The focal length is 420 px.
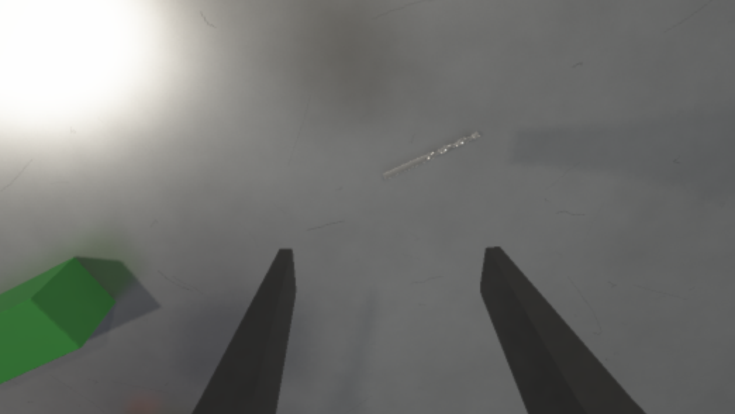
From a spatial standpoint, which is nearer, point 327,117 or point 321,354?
point 327,117

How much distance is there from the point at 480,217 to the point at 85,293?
0.24 meters

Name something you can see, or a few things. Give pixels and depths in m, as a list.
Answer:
- block (17, 331): 0.227 m

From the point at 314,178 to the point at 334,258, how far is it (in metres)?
0.06

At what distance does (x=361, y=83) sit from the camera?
218mm

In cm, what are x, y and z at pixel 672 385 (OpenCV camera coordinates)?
(22.4, 13.1, 32.8)

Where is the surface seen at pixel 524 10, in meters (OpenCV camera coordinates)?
(0.076, -0.095, 0.207)

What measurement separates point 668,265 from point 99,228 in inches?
13.91

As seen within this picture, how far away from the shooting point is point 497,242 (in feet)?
0.87

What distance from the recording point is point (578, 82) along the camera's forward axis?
22.4 centimetres

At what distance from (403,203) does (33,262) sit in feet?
0.77

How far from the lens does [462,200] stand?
0.25m

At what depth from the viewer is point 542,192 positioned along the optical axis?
251mm

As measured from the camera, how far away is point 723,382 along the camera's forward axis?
0.33 m

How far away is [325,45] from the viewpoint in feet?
0.68

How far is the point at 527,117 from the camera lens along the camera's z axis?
231 millimetres
